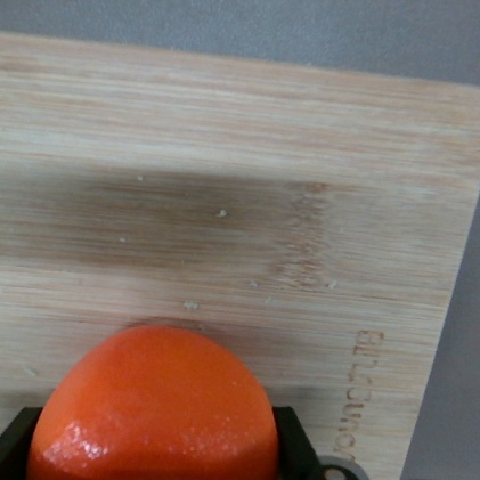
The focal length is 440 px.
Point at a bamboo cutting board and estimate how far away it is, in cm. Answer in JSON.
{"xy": [31, 195], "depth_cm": 14.3}
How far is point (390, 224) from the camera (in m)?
0.147
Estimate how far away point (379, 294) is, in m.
0.154
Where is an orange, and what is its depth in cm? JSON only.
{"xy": [155, 432], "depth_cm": 11.0}
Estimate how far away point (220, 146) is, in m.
0.140
